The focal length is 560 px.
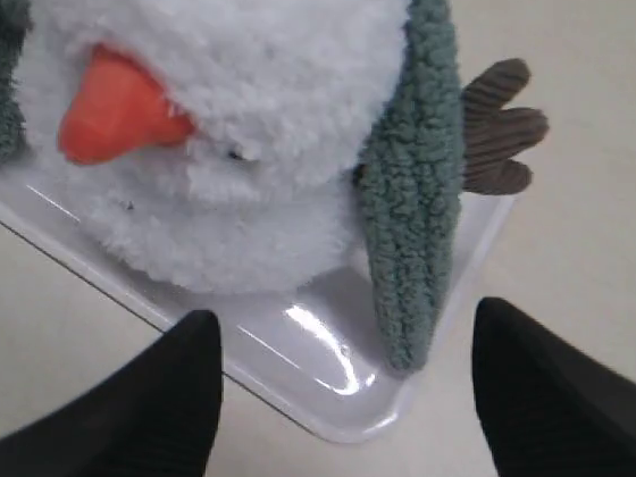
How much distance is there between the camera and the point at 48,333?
0.857ft

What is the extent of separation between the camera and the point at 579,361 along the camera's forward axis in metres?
0.090

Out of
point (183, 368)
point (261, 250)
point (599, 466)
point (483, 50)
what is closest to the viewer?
point (599, 466)

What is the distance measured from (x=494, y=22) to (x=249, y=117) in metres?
0.266

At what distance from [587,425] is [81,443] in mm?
62

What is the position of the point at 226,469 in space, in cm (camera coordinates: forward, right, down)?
(25.7, -4.1, 10.3)

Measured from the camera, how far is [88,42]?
14.7 cm

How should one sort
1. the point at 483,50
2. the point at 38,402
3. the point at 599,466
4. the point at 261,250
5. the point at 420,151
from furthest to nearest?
the point at 483,50 > the point at 38,402 > the point at 261,250 > the point at 420,151 > the point at 599,466

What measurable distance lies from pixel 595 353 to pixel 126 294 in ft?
0.787

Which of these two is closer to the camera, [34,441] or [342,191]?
[34,441]

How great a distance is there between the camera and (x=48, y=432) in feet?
0.239

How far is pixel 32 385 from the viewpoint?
0.254m

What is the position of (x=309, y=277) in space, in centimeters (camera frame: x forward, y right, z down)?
(21.2, -0.3, 1.5)

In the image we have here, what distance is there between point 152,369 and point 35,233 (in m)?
0.212

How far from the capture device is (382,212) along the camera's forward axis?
0.178 metres

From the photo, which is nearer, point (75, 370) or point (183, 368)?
point (183, 368)

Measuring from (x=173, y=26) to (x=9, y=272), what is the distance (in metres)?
0.186

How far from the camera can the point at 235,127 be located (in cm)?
14.4

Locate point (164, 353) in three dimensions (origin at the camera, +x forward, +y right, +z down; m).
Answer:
(0.097, -0.026, 0.020)

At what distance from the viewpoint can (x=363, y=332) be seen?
0.282 meters

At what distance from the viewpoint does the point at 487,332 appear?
0.110 metres

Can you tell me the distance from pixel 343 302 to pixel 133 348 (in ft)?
0.336

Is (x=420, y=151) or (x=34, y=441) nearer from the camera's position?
(x=34, y=441)
